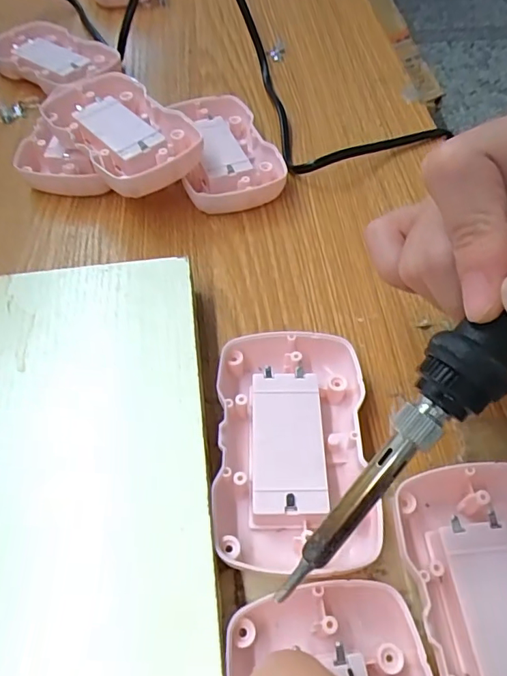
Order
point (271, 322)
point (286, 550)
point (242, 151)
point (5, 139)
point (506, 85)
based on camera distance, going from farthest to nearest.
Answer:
point (506, 85) > point (5, 139) > point (242, 151) > point (271, 322) > point (286, 550)

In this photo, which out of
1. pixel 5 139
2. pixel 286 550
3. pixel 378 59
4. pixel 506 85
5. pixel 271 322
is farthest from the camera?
pixel 506 85

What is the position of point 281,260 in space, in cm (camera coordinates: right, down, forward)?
(1.4, -3.9, 25.0)

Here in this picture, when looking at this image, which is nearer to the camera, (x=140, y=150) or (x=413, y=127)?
(x=140, y=150)

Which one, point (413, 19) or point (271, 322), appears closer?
point (271, 322)

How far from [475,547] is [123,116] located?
253 mm

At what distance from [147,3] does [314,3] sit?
14.1 cm

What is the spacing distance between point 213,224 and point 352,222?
74 mm

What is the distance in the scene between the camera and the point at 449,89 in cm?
180.2

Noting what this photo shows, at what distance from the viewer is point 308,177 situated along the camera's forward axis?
281mm

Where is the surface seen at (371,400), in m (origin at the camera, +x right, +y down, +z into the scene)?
(0.048, 0.026, 0.205)

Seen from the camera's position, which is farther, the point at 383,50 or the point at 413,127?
the point at 383,50

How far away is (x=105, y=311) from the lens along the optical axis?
20.6 centimetres

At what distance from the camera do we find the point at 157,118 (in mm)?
270

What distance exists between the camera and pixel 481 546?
6.16 inches

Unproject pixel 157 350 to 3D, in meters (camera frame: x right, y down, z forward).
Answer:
(-0.037, 0.005, 0.194)

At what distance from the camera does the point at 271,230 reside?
0.26 meters

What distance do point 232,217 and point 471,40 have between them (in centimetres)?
234.5

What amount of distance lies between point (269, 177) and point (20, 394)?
17.0 cm

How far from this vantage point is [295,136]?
0.31 m

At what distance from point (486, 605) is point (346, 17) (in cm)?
44.4

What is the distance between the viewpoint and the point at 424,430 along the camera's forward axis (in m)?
0.13

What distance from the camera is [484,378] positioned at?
0.13 meters
